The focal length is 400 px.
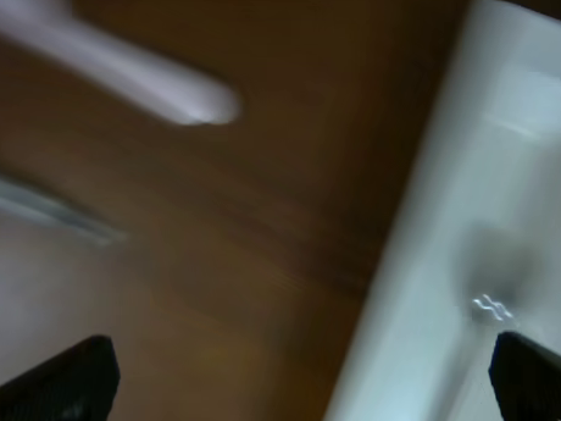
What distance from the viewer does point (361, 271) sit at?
211mm

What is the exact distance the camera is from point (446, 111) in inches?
7.66

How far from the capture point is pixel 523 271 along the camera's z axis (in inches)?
7.91

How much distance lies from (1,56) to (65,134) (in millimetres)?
50

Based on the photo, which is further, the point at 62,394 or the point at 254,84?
the point at 254,84

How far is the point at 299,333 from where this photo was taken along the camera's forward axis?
21.9 centimetres

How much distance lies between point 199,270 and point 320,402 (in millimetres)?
102

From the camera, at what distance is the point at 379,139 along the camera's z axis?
20.0 centimetres

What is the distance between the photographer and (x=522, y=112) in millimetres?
188

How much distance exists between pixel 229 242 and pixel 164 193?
44mm

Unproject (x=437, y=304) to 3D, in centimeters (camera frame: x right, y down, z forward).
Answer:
(8.5, 5.1, 20.8)

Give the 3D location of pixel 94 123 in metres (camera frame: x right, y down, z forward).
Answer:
(-0.097, -0.045, 0.214)

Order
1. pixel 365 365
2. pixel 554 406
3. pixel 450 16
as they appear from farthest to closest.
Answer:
pixel 365 365, pixel 450 16, pixel 554 406

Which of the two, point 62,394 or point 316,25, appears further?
point 316,25

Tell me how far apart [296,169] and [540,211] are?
0.422 feet

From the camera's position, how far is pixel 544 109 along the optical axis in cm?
18.5

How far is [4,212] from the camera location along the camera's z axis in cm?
22.6

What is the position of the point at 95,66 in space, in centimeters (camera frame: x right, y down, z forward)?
(-9.4, -7.4, 21.0)

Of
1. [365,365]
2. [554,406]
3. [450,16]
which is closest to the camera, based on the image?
[554,406]

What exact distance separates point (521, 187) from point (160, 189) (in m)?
0.19

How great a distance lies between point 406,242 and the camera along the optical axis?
20.5cm

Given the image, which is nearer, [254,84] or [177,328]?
[254,84]

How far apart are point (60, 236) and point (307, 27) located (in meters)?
0.17
